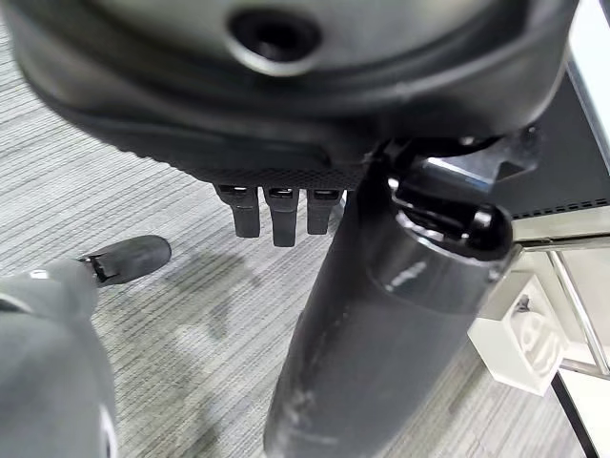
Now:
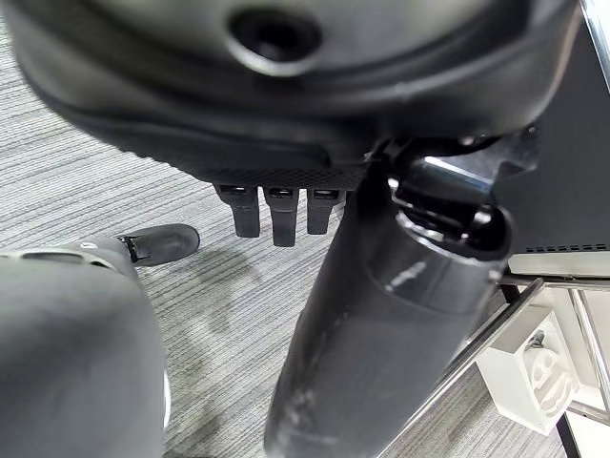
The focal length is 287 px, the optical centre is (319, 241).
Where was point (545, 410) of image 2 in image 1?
[538, 371]
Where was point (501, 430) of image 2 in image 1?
[499, 396]
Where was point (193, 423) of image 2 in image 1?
[192, 434]
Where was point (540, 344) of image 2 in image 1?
[526, 308]
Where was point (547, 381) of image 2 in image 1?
[537, 343]
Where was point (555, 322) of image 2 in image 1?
[538, 285]
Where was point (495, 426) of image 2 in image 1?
[492, 393]
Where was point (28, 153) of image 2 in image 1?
out of view
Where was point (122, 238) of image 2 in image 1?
[86, 258]
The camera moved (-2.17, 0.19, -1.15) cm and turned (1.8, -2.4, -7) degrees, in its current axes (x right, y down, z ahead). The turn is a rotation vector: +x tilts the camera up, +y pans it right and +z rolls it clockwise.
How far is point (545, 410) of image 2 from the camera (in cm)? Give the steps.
In image 1: (538, 371)
Lens distortion: small
Without the rotation = (538, 371) rotated by (-1.8, 2.4, 7) degrees = (542, 415)
Shift in y = 415 - 410 = 5 px, too small to triangulate
Depth by eye ≈ 75.3 cm
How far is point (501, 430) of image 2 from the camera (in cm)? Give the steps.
In image 1: (499, 396)
Lens distortion: small
Without the rotation = (499, 396) rotated by (-1.8, 2.4, 7) degrees = (498, 435)
Shift in y = 435 - 430 = 5 px, too small to triangulate
Depth by eye ≈ 90.7 cm
